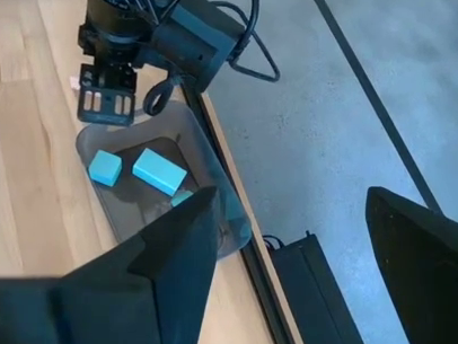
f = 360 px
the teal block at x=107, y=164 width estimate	35 mm
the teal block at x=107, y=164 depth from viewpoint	447 mm
